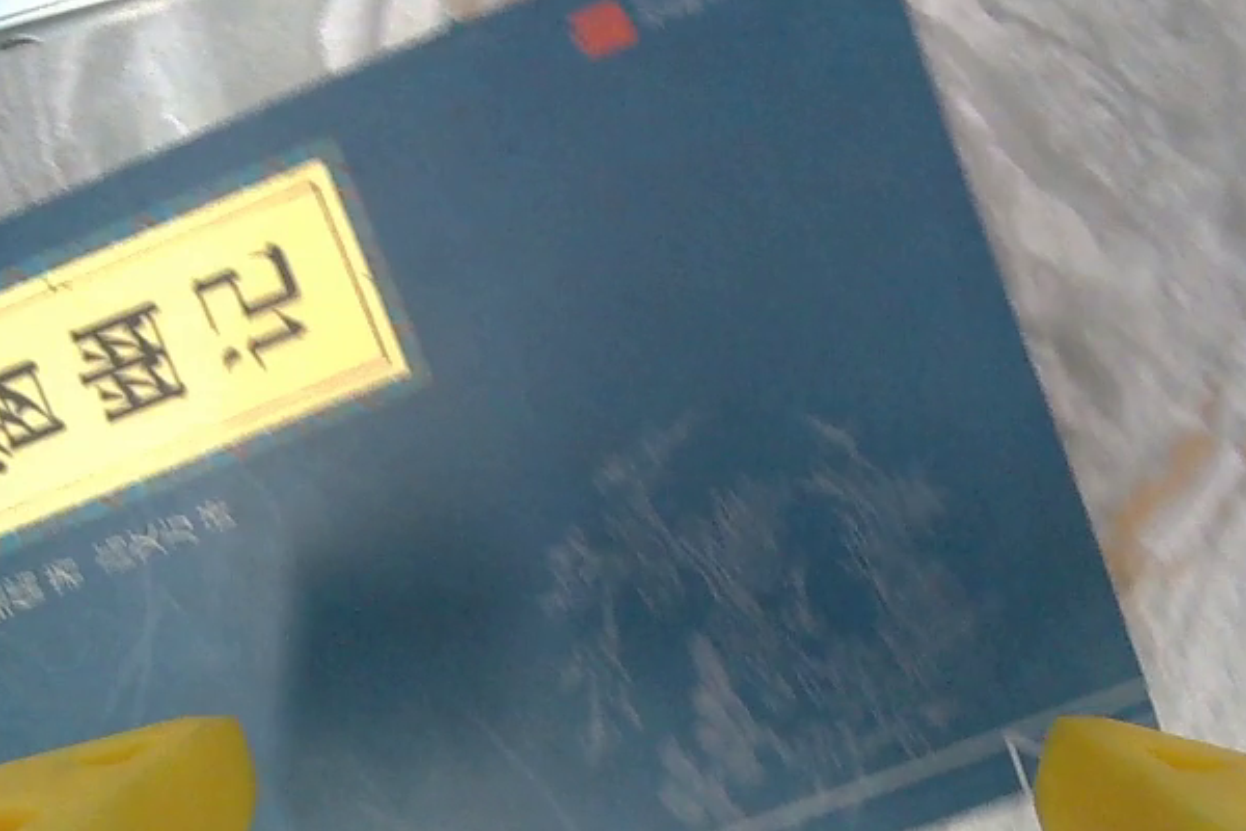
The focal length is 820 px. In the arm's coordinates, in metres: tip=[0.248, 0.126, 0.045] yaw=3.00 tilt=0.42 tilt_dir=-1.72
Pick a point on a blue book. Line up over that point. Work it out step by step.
Blue book: at (530, 424)
Going straight down, the gripper lands at: (642, 703)
Error right in the picture ~ -0.015 m
Error up in the picture ~ 0.039 m
Picture right, in the arm's axes = (cos(yaw), sin(yaw)) = (cos(3.00), sin(3.00)) = (-0.990, 0.141)
Picture up, in the arm's axes = (-sin(yaw), cos(yaw)) = (-0.141, -0.990)
Move = error right * picture right + error up * picture up = -0.015 * (-0.990, 0.141) + 0.039 * (-0.141, -0.990) = (0.009, -0.041) m
Goal = tip + move = (0.248, 0.126) + (0.009, -0.041) = (0.257, 0.085) m
Distance to move = sqrt(0.009**2 + (-0.041)**2) = 0.042 m
Lined up to begin with (within 0.02 m)? 0.042 >= 0.02, so no
